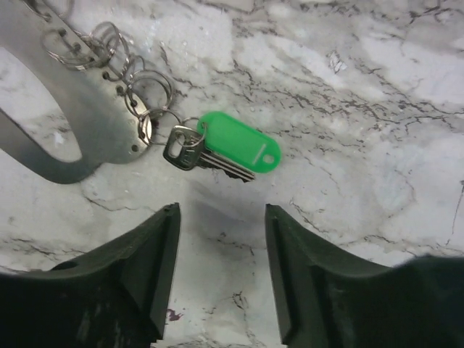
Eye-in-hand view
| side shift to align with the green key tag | Right 0.5 cm. |
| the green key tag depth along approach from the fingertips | 3.2 cm. |
